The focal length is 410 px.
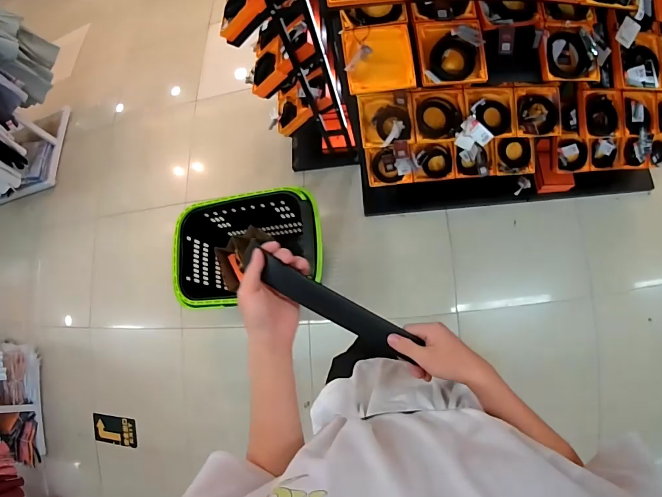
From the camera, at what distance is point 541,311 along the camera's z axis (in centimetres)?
144.2

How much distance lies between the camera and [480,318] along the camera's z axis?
1523 millimetres

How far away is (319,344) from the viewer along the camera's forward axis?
1673mm

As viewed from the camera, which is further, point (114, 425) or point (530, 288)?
point (114, 425)

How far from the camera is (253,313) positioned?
47.6 cm

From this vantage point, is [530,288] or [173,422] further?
[173,422]

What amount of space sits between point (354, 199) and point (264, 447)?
1.365 metres

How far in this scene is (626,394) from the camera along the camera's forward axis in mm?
1343

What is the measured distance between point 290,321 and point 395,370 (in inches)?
10.11

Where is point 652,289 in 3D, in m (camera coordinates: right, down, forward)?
(1.421, 0.181, 1.371)

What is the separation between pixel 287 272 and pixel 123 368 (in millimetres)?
1714

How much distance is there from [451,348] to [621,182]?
1.631 m

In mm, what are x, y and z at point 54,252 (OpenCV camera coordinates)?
(-1632, 25, 1982)

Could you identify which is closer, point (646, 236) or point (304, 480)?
point (304, 480)

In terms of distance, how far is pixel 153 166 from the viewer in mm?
2012

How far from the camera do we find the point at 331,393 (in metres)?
0.691

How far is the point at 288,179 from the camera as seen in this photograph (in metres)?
1.807

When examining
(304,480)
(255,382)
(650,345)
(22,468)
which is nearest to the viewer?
(304,480)

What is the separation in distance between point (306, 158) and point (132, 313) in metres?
1.166

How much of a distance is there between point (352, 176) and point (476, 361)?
1.400 metres

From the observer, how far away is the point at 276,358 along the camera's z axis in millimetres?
478

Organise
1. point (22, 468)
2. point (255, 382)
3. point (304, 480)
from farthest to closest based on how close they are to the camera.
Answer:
point (22, 468) → point (255, 382) → point (304, 480)

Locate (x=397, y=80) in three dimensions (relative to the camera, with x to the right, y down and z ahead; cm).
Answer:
(14.9, -38.1, 85.3)
